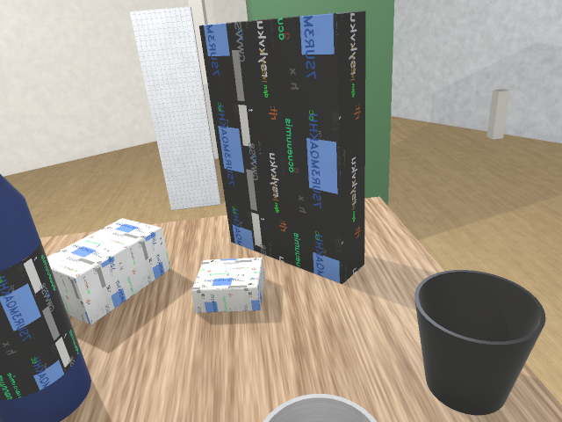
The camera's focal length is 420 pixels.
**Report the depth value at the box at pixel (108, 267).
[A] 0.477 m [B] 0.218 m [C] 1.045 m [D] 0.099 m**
A

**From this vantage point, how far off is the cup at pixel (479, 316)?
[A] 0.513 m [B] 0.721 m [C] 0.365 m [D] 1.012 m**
C

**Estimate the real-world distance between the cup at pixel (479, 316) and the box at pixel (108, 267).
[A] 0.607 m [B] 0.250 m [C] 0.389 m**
C

